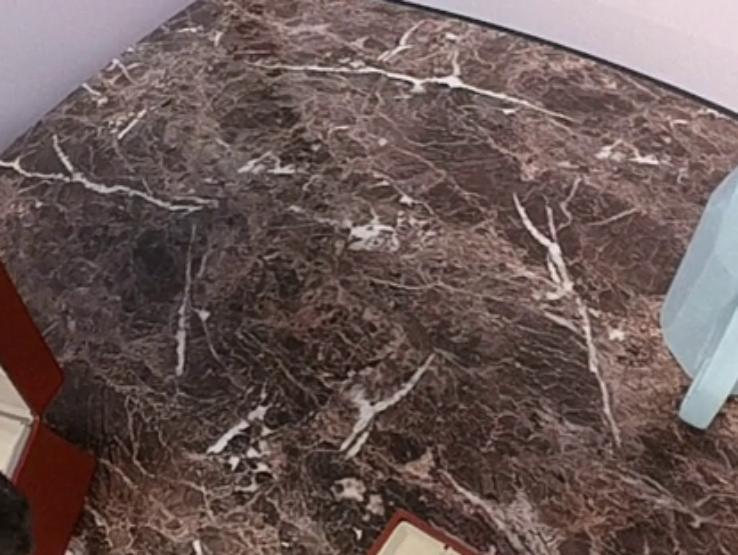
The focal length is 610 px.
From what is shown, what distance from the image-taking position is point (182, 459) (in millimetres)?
304

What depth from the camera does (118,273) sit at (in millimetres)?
393

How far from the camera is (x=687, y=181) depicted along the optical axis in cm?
36.4

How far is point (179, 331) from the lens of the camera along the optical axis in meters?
0.355

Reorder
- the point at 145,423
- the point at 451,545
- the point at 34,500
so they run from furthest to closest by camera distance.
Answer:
the point at 145,423, the point at 34,500, the point at 451,545

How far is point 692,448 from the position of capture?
0.263 meters

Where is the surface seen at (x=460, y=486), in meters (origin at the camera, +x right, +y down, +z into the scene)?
(0.044, 0.098, 0.274)

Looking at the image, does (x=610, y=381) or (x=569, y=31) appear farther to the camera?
(x=569, y=31)

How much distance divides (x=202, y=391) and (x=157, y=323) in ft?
0.201

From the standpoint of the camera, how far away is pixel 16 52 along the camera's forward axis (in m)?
0.541

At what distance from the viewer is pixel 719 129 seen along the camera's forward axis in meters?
0.389

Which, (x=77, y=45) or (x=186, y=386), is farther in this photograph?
(x=77, y=45)

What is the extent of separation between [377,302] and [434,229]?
0.061m

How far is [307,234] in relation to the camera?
38.4cm

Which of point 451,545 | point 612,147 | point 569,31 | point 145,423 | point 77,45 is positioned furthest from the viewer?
point 77,45

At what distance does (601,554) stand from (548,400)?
3.21 inches

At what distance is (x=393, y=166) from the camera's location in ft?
1.339

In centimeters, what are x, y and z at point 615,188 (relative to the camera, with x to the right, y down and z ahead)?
(15.8, -5.9, 36.8)

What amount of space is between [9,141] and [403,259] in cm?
48.3

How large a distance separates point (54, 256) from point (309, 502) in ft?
0.916

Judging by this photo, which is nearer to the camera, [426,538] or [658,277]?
[426,538]

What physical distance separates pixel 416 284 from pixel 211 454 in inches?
5.80

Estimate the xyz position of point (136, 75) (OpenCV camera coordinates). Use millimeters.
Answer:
(-227, -202, 553)
